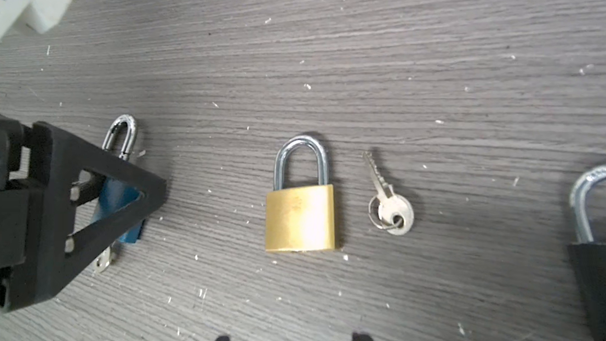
On a mirror-reversed display of this view, which side of the key at pixel 395,213 would the blue padlock at pixel 110,195 show up on, left or right?
Answer:
right
Assuming the lens faces north, is the key at pixel 395,213 west or east of the blue padlock at pixel 110,195?
Answer:
east
